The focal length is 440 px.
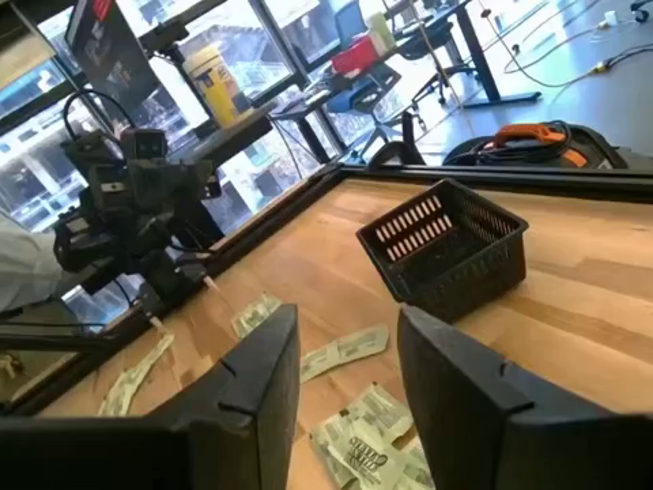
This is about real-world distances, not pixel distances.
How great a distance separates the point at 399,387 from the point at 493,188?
0.912 feet

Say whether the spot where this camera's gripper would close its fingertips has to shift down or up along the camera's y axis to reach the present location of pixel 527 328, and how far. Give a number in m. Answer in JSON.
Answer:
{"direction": "down", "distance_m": 0.041}

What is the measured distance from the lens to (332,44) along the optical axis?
2.972 meters

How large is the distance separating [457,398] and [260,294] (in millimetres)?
538

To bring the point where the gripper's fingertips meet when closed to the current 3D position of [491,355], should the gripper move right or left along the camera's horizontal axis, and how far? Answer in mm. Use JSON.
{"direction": "right", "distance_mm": 22}

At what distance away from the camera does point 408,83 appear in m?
3.342

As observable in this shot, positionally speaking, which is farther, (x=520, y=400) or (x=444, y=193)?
(x=444, y=193)

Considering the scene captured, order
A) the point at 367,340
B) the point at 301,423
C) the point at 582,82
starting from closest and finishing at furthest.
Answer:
the point at 301,423
the point at 367,340
the point at 582,82

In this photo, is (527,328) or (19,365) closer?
(527,328)

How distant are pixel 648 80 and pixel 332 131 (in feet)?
6.063

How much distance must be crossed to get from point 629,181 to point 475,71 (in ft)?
10.998

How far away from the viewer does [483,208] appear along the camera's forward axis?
39.7cm

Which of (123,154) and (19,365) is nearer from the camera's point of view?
(123,154)

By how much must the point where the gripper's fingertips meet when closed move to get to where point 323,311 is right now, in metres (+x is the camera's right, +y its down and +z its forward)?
(-0.011, 0.053, 0.372)

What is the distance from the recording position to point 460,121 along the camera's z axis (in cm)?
341.4

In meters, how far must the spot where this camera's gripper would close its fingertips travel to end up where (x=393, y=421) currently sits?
0.232

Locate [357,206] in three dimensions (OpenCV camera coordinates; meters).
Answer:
(0.046, -0.059, 0.679)

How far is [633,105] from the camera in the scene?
232.2 centimetres

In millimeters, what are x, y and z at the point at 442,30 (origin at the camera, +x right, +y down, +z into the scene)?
(770, -1422, 2948)

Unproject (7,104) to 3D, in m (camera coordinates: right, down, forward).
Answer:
(-1.799, -0.794, 2.415)

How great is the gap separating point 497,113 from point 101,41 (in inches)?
106.36

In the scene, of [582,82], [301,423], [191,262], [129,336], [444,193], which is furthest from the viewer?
[582,82]

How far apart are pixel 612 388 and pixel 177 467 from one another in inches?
11.26

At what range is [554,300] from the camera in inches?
12.96

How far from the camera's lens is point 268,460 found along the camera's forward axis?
0.069 metres

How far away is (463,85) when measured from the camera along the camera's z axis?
3485 millimetres

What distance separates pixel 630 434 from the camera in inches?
1.56
